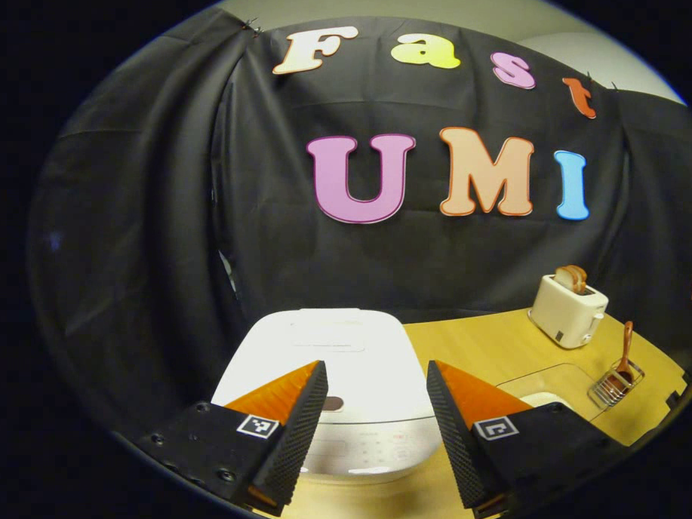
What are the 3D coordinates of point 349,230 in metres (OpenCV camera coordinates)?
(0.007, -0.092, 0.673)

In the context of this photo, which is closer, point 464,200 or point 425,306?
point 464,200

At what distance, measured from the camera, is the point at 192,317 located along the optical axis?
550 millimetres

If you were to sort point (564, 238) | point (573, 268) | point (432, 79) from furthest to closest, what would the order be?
point (564, 238) > point (432, 79) > point (573, 268)

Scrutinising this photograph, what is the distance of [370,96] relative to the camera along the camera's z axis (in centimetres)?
54.3

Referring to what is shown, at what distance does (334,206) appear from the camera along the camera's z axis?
657 mm

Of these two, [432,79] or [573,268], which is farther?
[432,79]

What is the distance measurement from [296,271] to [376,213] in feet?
0.99

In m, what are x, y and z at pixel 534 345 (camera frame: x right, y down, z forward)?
(0.470, 0.254, 0.439)

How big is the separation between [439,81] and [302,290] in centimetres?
84.1

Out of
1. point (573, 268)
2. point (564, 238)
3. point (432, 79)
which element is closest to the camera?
point (573, 268)

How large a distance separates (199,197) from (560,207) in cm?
108.8

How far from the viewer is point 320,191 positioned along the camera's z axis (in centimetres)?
65.1

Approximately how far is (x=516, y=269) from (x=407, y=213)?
0.44m

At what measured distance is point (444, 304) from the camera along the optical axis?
2.417 feet

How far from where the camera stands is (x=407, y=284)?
0.72 metres

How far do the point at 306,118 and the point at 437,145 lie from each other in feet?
1.28

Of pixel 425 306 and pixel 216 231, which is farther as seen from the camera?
pixel 425 306

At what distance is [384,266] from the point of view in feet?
2.30

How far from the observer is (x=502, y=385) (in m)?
0.34

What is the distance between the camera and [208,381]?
56.4cm

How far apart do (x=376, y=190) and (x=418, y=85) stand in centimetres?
39.9

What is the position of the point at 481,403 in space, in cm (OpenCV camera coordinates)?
(5.9, 7.6, 7.8)
